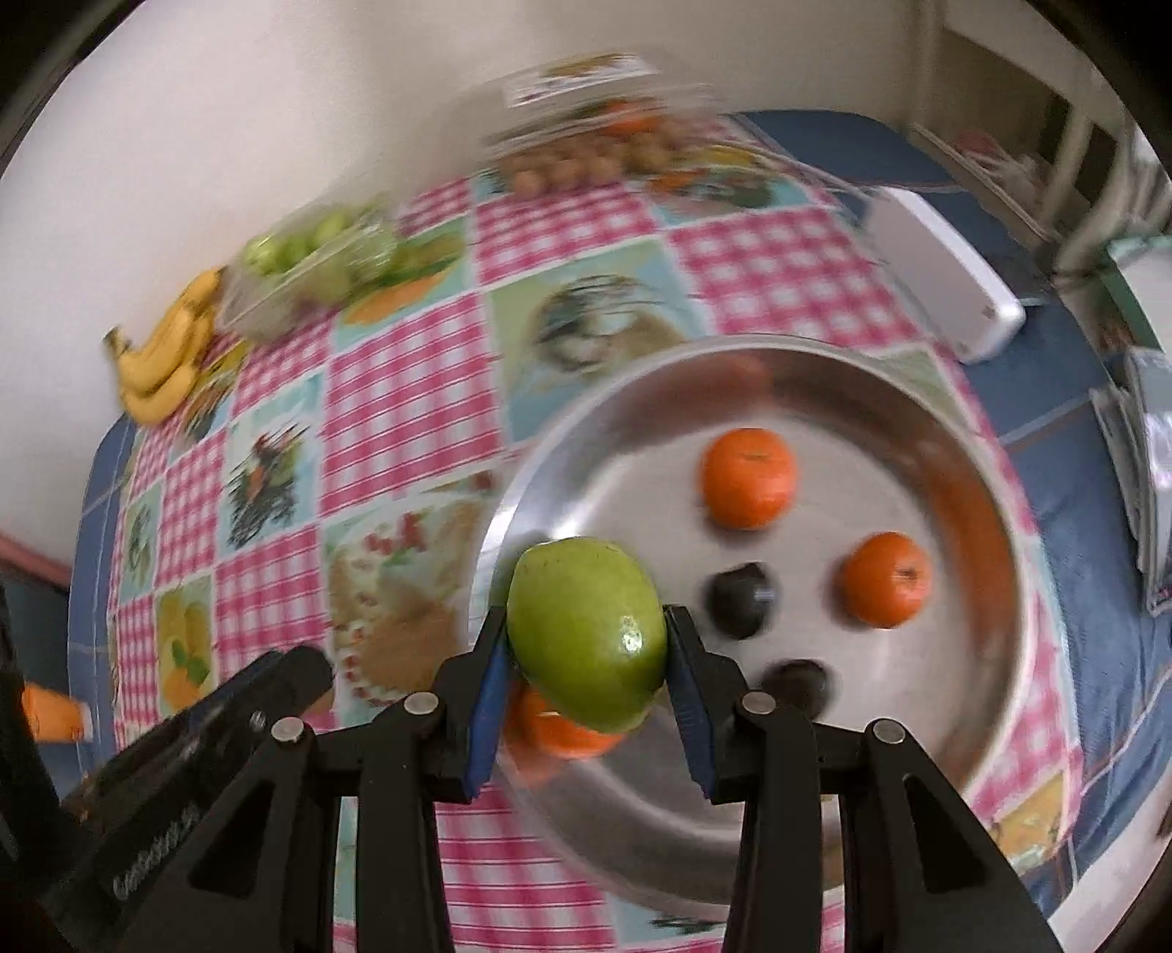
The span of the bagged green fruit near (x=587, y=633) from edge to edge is 3.7 centimetres.
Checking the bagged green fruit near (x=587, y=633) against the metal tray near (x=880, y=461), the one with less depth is the bagged green fruit.
